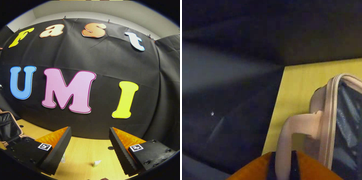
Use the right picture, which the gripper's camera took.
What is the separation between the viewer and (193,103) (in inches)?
18.35

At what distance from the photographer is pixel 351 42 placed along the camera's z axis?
0.351 metres

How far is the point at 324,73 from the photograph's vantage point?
430 millimetres

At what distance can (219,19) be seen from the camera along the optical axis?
339 millimetres

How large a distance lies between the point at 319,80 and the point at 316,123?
28.8 centimetres

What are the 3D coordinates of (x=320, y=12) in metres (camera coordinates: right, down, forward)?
(0.094, -0.168, 0.294)

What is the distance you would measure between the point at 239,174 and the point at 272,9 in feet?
1.028

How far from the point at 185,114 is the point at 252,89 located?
0.221m

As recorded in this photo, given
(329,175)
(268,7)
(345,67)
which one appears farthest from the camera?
(345,67)

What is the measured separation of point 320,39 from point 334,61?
101 millimetres

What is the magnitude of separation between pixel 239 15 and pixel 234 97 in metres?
0.284

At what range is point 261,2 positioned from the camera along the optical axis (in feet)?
0.944

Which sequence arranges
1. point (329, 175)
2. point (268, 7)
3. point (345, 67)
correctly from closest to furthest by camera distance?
point (329, 175) < point (268, 7) < point (345, 67)

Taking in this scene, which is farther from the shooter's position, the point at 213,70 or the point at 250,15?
the point at 213,70

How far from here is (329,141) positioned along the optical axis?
0.139 metres

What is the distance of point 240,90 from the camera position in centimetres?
51.3

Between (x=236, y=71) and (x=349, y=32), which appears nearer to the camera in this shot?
(x=349, y=32)

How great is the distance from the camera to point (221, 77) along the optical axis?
47.5 centimetres

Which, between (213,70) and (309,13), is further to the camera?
(213,70)

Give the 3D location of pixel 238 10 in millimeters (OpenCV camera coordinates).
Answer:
(-70, -179, 311)

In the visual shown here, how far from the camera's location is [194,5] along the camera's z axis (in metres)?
0.302

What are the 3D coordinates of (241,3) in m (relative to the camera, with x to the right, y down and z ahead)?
(-0.063, -0.188, 0.294)

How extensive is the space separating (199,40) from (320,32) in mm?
297
